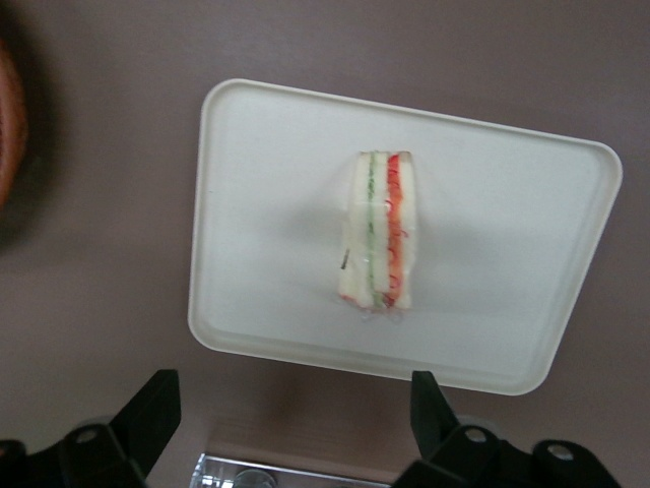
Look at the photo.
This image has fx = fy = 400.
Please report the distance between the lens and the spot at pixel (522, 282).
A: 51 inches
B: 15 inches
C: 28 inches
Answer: B
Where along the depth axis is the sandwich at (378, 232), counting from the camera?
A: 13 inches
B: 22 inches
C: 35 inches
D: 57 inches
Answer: A
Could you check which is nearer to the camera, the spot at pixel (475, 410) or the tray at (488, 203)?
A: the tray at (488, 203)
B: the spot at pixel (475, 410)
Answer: A
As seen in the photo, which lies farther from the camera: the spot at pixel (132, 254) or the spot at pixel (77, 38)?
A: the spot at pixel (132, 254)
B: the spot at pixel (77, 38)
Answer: A
